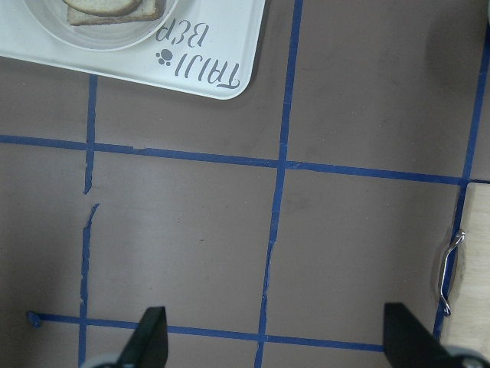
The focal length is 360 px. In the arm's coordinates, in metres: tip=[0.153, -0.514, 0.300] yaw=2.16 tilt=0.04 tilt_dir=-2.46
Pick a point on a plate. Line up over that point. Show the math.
Plate: at (108, 37)
Spot straight below the gripper: (257, 211)
Offset right in the picture ≈ -0.177 m
Offset up in the picture ≈ 0.221 m
Picture right, in the arm's axes = (cos(yaw), sin(yaw)) = (cos(2.16), sin(2.16)) = (-0.556, 0.831)
Picture up, in the arm's axes = (-sin(yaw), cos(yaw)) = (-0.831, -0.556)
Move = offset right · picture right + offset up · picture up = -0.177 · (-0.556, 0.831) + 0.221 · (-0.831, -0.556) = (-0.085, -0.270) m
New position = tip + move = (0.153, -0.514) + (-0.085, -0.270) = (0.068, -0.784) m
Distance to move = √((-0.085)² + (-0.270)²) = 0.283 m
Lined up before the move (within 0.02 m)? 0.283 ≥ 0.02, so no
